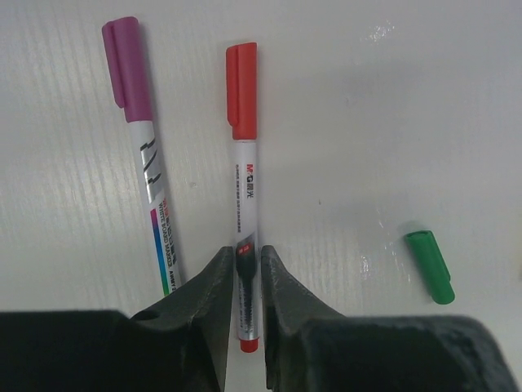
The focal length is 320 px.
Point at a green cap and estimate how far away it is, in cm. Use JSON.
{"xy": [422, 245], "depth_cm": 15.5}
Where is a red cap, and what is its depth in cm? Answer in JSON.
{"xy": [241, 56], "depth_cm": 13.0}
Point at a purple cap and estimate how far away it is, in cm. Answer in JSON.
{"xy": [122, 40], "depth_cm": 12.4}
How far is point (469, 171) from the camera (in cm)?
16.3
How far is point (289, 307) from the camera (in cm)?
8.0
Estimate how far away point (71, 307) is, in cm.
14.5
